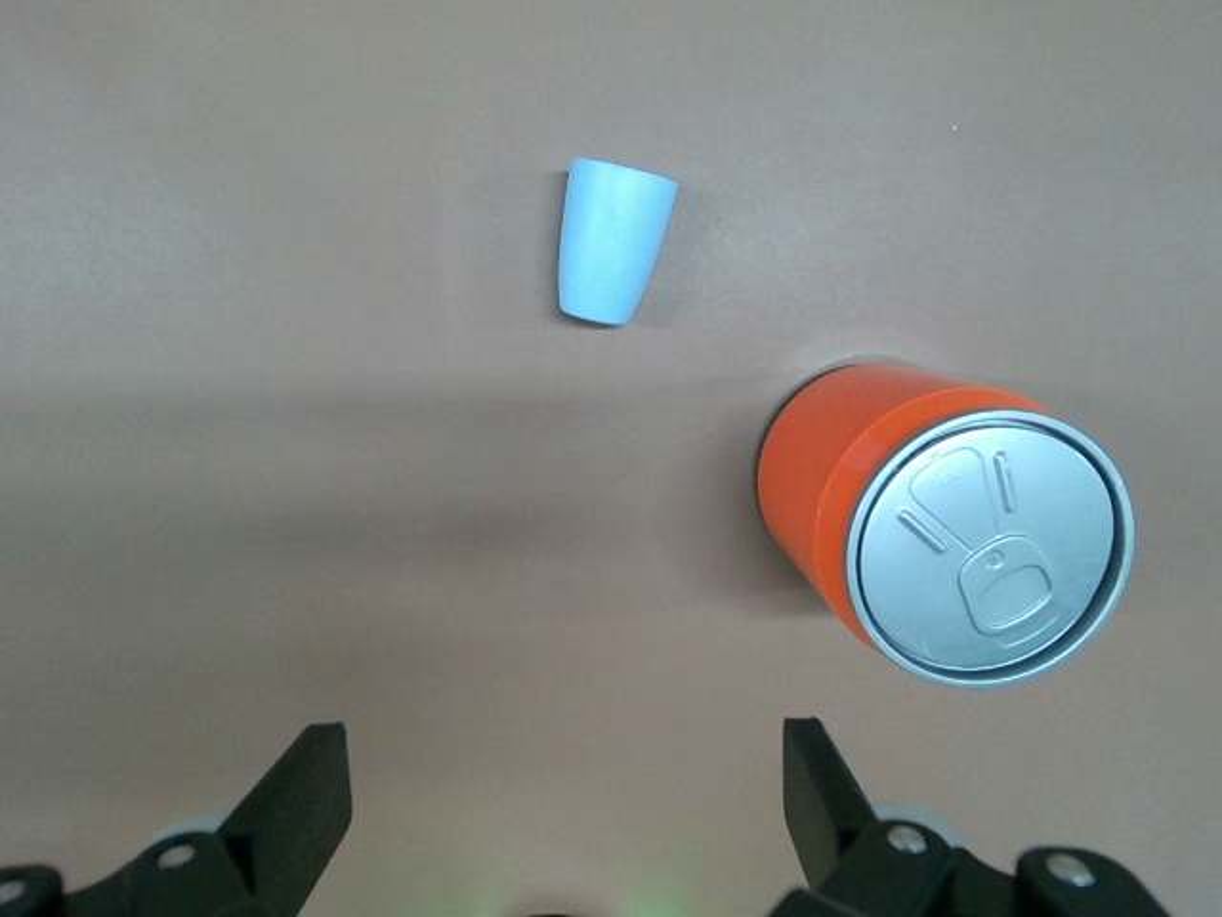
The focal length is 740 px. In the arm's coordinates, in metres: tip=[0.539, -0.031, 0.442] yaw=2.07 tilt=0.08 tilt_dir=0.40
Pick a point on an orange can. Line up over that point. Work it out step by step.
Orange can: at (951, 516)
Going straight down, the gripper lands at: (601, 426)
Gap right in the image ≈ 0.199 m
Gap up in the image ≈ -0.022 m
Image right, in the arm's axes = (cos(yaw), sin(yaw)) = (cos(2.07), sin(2.07)) = (-0.479, 0.878)
Image up, in the arm's axes = (-sin(yaw), cos(yaw)) = (-0.878, -0.479)
Move = gap right × image right + gap up × image up = 0.199 × (-0.479, 0.878) + (-0.022) × (-0.878, -0.479) = (-0.076, 0.185) m
Target = tip + move = (0.539, -0.031) + (-0.076, 0.185) = (0.463, 0.154) m
Length of the move = √((-0.076)² + 0.185²) = 0.200 m
Lined up to begin with (within 0.02 m)? 0.200 ≥ 0.02, so no
